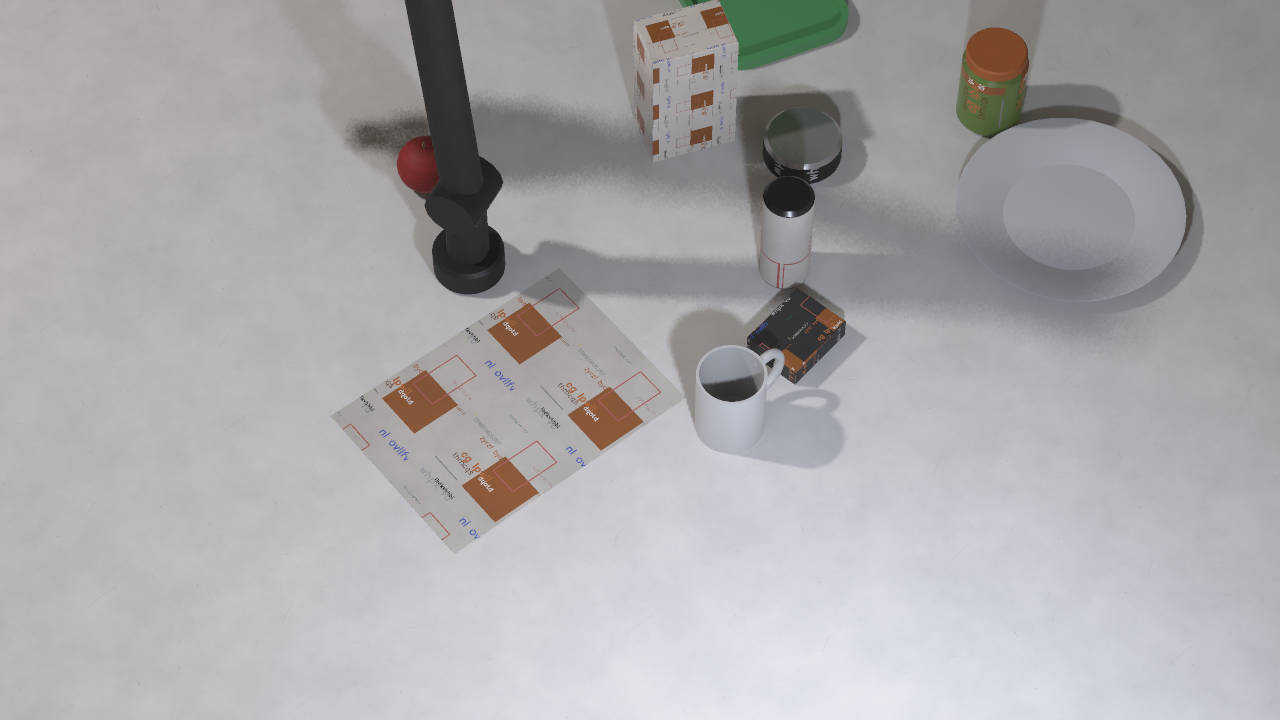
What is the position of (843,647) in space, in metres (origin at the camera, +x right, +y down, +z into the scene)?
(0.198, 0.280, 3.076)

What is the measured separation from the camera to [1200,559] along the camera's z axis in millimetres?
3132

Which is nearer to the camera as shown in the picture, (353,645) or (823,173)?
(353,645)

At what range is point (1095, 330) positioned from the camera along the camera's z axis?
3.29 m

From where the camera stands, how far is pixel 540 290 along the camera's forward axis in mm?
3315

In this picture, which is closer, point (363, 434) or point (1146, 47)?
point (363, 434)

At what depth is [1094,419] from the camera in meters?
3.22

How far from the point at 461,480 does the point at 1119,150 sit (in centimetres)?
80.8

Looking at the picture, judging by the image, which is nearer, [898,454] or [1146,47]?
[898,454]

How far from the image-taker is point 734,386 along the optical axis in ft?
10.57

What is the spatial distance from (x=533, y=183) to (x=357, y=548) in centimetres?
48.5

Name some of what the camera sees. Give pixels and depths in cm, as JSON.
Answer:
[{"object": "plate", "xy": [1070, 209], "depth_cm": 336.9}]

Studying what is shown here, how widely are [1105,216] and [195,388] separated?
977 millimetres

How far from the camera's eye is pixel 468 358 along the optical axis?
326.7 cm

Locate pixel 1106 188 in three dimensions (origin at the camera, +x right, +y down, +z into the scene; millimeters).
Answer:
(500, -184, 3385)

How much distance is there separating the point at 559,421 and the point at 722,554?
227 mm

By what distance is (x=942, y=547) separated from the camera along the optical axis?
3.14 m

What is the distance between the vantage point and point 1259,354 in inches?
128.71
